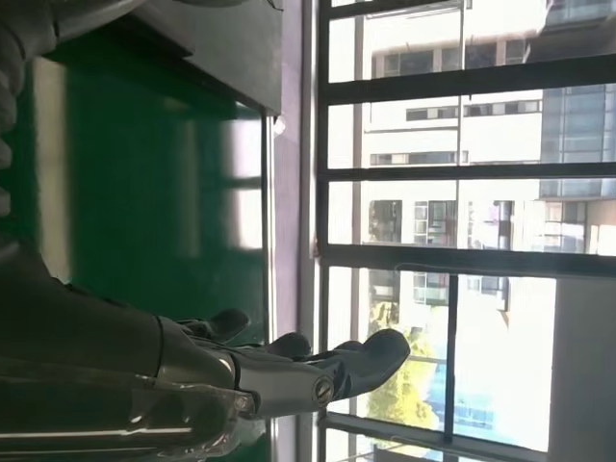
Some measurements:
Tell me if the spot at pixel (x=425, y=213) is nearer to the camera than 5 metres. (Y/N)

Y

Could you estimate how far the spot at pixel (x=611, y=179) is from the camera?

Approx. 2.26 metres

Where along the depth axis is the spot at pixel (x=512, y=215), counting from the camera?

Approx. 2.47 metres

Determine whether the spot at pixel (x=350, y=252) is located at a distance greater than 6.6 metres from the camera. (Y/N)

N

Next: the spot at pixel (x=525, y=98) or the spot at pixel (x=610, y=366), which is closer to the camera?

The spot at pixel (x=610, y=366)

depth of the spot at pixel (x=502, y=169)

Approx. 2.47 metres

